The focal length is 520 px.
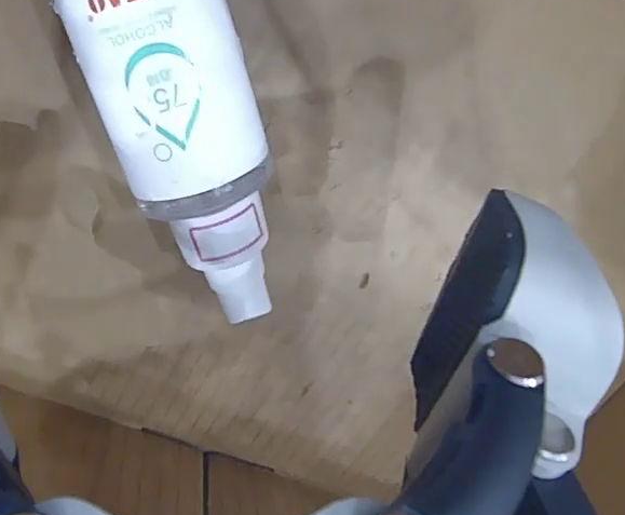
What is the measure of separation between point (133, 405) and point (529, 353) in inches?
6.47

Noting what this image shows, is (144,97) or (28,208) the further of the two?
(28,208)

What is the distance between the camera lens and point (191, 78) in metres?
0.110

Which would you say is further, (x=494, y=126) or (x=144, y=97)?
(x=494, y=126)

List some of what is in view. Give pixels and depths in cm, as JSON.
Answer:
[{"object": "white spray bottle", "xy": [134, 25], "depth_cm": 10.2}]

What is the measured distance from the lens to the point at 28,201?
15.9cm

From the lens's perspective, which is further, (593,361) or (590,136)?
(590,136)

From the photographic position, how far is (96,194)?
16.2cm

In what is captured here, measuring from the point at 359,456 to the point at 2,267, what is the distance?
0.162 meters

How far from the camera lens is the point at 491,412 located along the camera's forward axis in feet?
0.256

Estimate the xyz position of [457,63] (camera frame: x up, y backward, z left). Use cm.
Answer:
(5.8, -15.8, -4.4)

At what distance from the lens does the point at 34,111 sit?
0.476 ft

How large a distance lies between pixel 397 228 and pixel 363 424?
0.295 feet

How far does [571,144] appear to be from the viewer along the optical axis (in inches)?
7.04

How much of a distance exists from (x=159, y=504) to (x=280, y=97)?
146 mm

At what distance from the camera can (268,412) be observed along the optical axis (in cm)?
22.0

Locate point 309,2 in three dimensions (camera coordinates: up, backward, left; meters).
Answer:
(0.072, -0.142, 0.000)

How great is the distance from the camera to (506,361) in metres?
0.083
